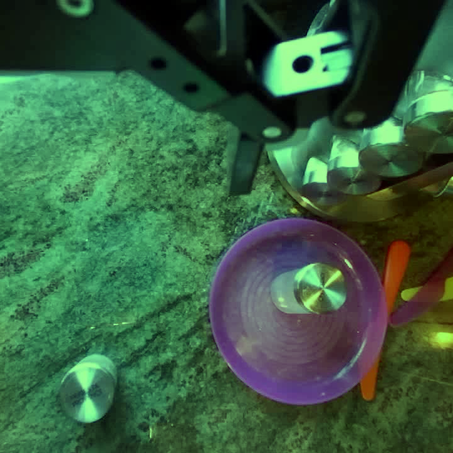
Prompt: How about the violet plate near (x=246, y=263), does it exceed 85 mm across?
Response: Yes

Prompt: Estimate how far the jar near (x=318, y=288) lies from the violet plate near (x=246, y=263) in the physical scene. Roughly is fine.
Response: 101 mm

